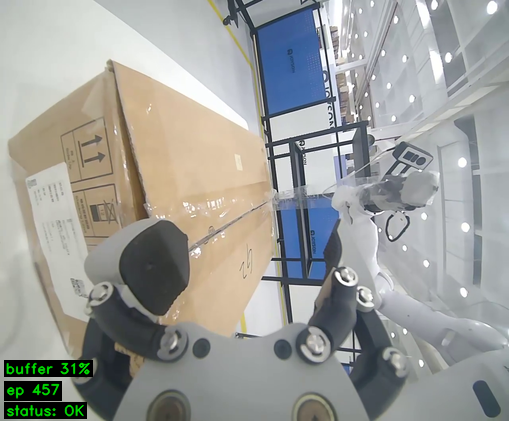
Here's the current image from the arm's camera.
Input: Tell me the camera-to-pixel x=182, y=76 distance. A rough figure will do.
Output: 0.4 m
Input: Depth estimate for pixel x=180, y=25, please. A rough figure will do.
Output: 1.4 m
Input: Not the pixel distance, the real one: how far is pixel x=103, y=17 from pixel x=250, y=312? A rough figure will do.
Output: 2.4 m
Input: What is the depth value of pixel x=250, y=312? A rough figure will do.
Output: 2.2 m
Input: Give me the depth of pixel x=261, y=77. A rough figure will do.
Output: 3.1 m
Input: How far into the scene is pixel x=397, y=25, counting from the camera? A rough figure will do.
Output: 3.2 m
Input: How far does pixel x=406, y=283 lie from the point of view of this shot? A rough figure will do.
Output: 4.1 m
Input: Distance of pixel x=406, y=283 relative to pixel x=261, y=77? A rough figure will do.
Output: 5.2 m
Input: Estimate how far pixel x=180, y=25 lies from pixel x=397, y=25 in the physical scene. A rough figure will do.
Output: 4.4 m
